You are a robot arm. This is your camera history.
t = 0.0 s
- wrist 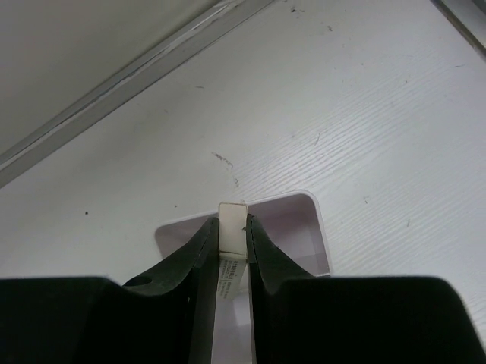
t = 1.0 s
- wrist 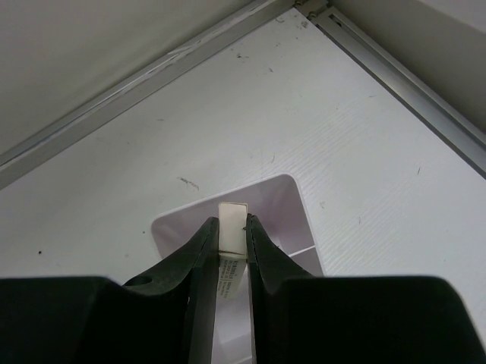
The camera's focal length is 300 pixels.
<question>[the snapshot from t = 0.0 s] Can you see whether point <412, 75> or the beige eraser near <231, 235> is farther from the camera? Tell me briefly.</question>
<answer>Looks like point <412, 75>.</answer>
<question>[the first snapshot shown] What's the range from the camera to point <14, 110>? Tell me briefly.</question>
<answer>33.9 cm or so.</answer>
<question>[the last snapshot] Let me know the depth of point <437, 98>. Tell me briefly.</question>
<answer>37.4 cm or so.</answer>
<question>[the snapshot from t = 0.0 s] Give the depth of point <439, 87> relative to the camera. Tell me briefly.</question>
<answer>Its depth is about 28.3 cm.</answer>
